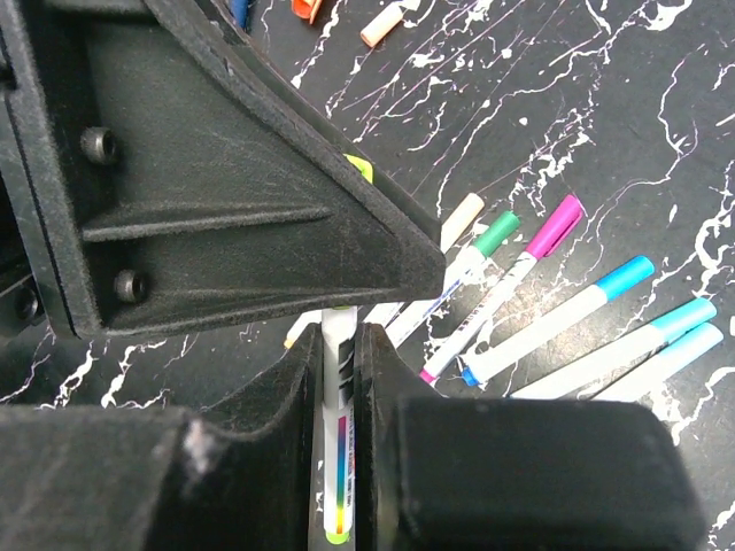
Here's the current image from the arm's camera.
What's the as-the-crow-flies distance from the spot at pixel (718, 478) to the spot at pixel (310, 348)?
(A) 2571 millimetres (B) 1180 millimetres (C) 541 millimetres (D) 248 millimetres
(D)
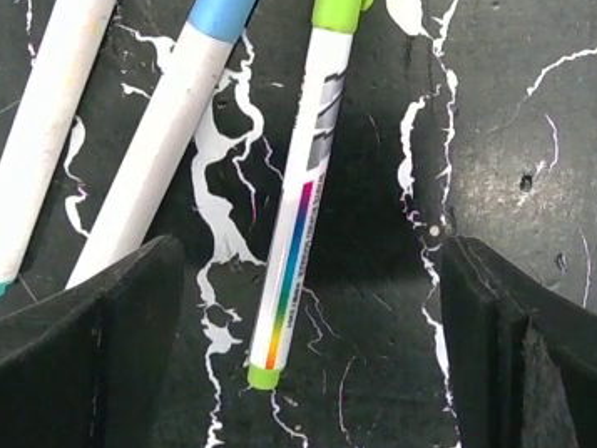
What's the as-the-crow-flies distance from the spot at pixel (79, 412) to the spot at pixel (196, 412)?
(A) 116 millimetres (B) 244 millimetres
(A)
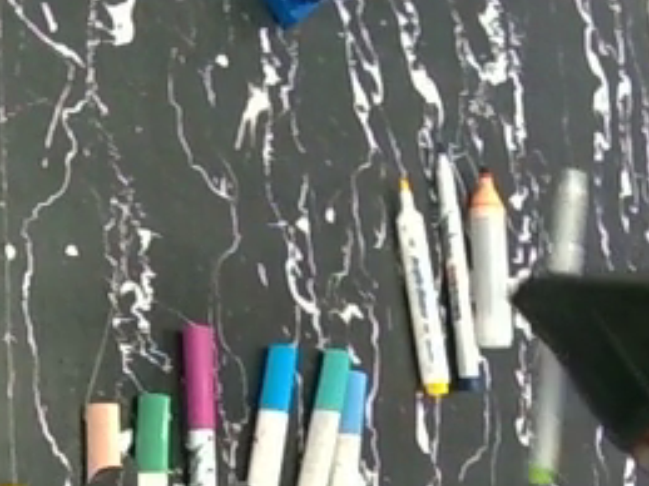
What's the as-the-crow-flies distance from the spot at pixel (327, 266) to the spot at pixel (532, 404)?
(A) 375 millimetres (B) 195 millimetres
(B)
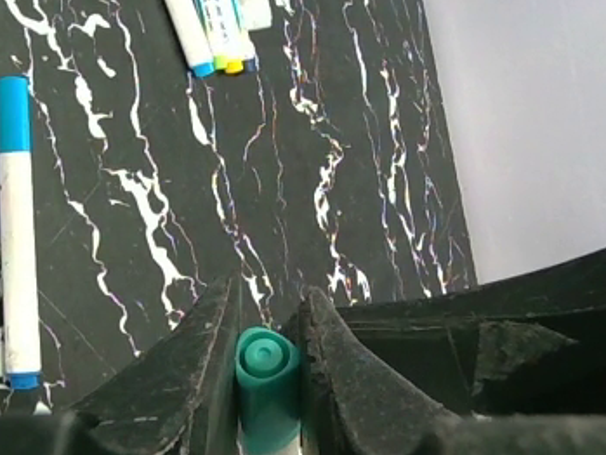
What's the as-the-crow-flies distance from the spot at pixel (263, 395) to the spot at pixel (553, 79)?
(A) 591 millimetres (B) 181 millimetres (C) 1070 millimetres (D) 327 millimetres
(A)
